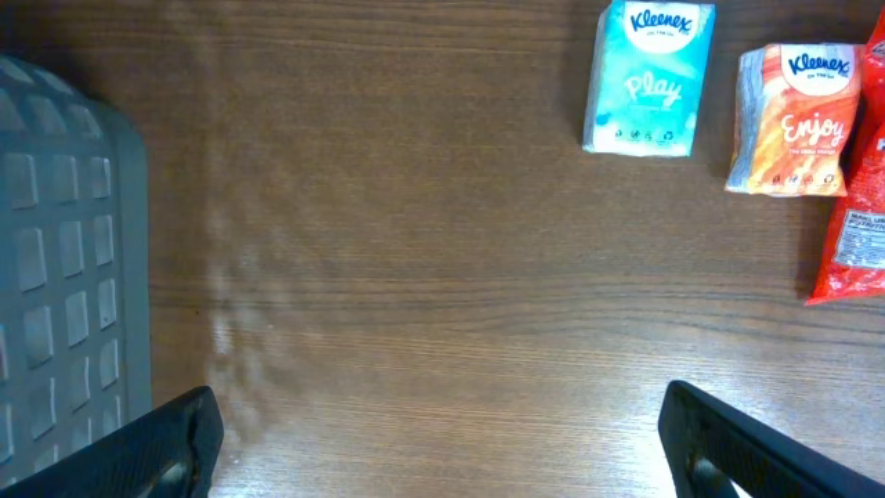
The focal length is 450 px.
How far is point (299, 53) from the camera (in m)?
0.27
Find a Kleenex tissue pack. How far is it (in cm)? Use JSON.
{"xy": [653, 35], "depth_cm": 22.6}
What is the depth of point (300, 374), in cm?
30.8
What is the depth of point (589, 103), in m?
0.25
